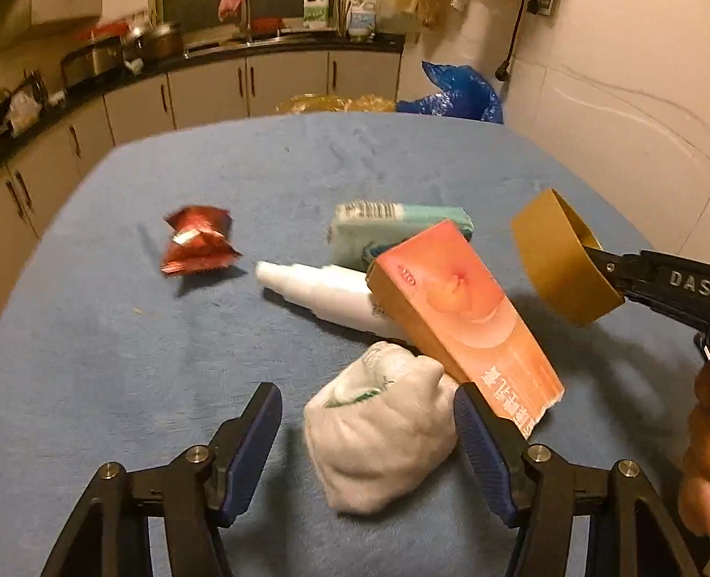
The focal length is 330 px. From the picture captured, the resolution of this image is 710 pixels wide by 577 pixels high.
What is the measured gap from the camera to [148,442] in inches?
4.74

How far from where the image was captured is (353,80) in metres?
1.305

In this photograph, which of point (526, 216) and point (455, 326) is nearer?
point (455, 326)

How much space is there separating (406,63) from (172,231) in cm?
144.9

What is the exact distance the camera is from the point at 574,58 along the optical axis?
0.418 meters

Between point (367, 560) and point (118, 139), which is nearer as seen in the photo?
point (367, 560)

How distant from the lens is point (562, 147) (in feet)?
1.762

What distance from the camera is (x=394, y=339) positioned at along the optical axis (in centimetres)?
15.9

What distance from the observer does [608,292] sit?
0.403 feet

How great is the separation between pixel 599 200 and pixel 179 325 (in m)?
0.493

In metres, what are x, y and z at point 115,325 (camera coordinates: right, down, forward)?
(-0.152, 0.021, 0.165)

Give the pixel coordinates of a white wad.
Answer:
(382, 444)

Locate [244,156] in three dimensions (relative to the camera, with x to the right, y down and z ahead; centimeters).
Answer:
(-12.4, -14.8, 33.2)

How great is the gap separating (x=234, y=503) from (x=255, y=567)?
2.56 inches

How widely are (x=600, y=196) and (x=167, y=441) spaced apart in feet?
1.765

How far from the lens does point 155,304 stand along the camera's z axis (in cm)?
18.0

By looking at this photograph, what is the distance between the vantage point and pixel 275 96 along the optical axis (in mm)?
1285

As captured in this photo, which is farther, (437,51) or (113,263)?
(437,51)
